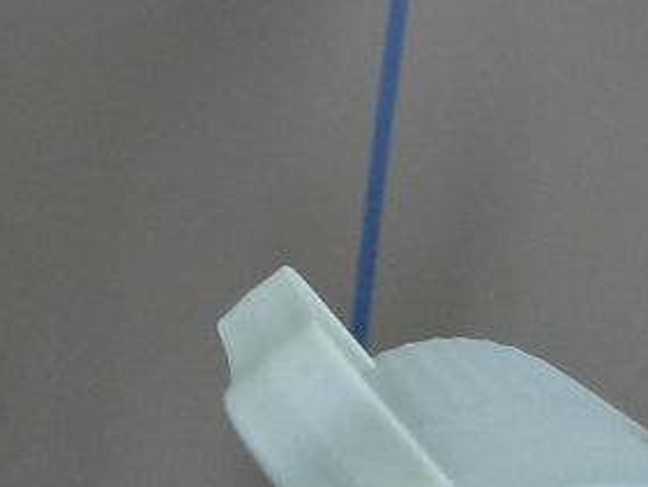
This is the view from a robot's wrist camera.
* **the spot at (176, 49) camera distance (inches):** 19
* **the spot at (582, 51) depth estimate (inches):** 23
* **measured distance the spot at (492, 227) to the spot at (93, 453) (inches):** 9
* **depth at the spot at (413, 15) (inches):** 21
* **the spot at (393, 444) z distance from camera (inches):** 7
* **distance the spot at (413, 15) to the spot at (393, 444) (inches):** 15
